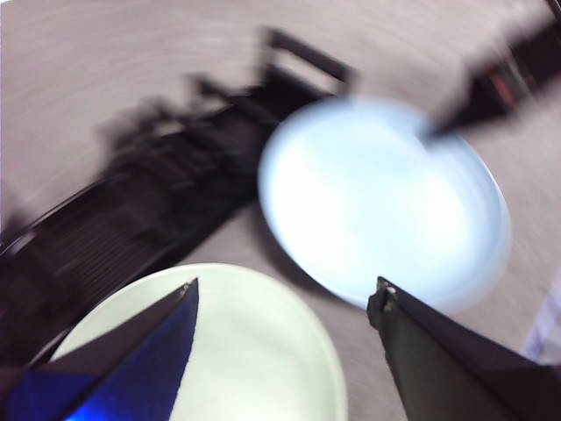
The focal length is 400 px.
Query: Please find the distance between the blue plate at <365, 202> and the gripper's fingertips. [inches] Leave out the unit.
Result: 10.5
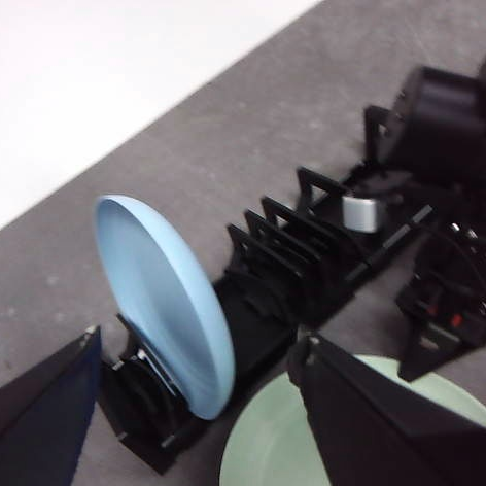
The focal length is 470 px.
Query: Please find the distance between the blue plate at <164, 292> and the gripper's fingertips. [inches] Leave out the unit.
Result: 11.6
